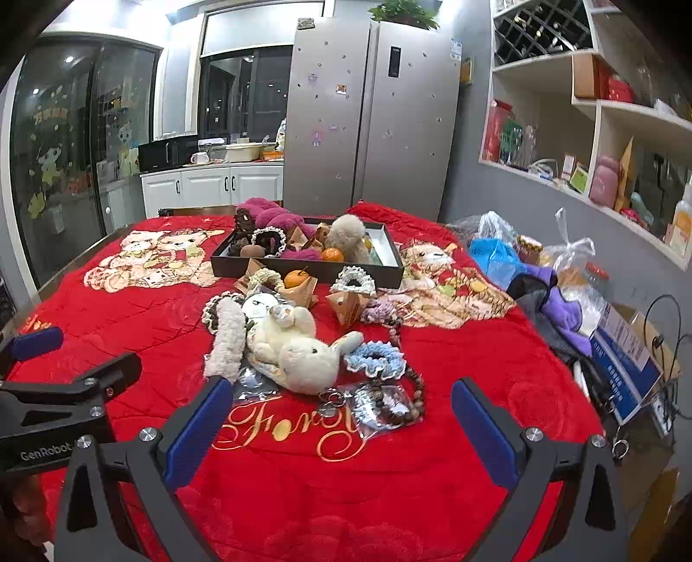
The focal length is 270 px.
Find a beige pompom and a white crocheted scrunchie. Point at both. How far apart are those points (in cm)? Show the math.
Beige pompom: pixel (346, 235), depth: about 42.7 cm
White crocheted scrunchie: pixel (355, 279), depth: about 39.6 cm
Difference across the image: about 7.5 cm
Depth difference = 42.7 - 39.6 = 3.1 cm
Total distance = sqrt(difference across the image^2 + depth difference^2) = sqrt(7.5^2 + 3.1^2) = 8.1 cm
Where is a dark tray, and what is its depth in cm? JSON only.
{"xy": [310, 266], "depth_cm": 39.9}
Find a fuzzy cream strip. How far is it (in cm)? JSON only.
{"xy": [225, 341], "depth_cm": 24.2}
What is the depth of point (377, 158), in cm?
125.1
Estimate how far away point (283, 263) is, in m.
0.395
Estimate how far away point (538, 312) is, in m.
0.357
